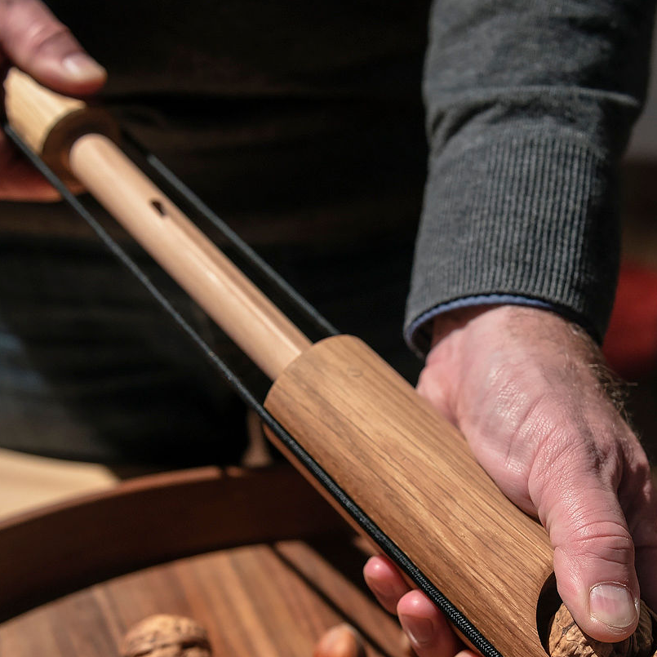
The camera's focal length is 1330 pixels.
1. Would you say the ribbed cuff sits under 90 centimeters away from the camera?
Yes
2. Give the depth of the light wooden rod relative to the camera. Answer in a sentence.
The camera is separated from the light wooden rod by 48.8 centimeters.
3. Which object has the greater depth, the black rubber cord or point (161,95)? Answer in a sentence.
Looking at the black rubber cord and point (161,95), the one further back is point (161,95).
4. Report the point-to-point distance between the oak wood nutcracker body at (406,477) and point (316,525). Answer in a sentence.
distance from the oak wood nutcracker body at (406,477) to point (316,525) is roughly 15.4 centimeters
5. Answer this for the image: the oak wood nutcracker body closer to the camera than point (552,22)?
Yes
6. In this image, is point (316,525) over 99 centimeters away from the camera?
No
7. Please compute the straight-line distance between the light wooden rod at (152,221) and the ribbed cuff at (517,230). Answer in a sentence.
The segment joining the light wooden rod at (152,221) and the ribbed cuff at (517,230) has a length of 13.4 centimeters.
